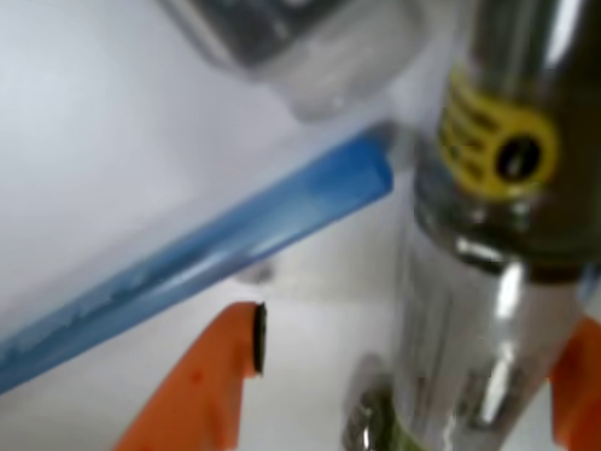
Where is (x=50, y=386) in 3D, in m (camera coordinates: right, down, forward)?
(-0.056, 0.036, 0.095)

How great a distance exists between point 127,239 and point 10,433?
0.269ft

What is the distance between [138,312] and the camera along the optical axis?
6.9 cm

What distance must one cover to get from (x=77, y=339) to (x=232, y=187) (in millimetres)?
40

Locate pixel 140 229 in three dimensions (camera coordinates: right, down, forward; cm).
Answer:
(-2.5, 0.1, 6.6)

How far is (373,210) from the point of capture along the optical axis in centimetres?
6.3

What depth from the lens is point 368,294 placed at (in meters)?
0.07

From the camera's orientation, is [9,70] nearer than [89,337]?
Yes

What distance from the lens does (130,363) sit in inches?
3.51

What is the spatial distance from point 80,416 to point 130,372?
1.02 inches

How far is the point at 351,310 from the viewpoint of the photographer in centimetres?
7.8

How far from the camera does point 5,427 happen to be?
0.11m

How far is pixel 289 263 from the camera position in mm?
71

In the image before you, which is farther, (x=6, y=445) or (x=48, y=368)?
(x=6, y=445)

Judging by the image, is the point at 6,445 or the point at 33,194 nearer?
the point at 33,194

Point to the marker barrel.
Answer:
(480, 323)

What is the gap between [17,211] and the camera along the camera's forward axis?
0.07m

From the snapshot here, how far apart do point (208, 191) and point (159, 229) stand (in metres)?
0.01
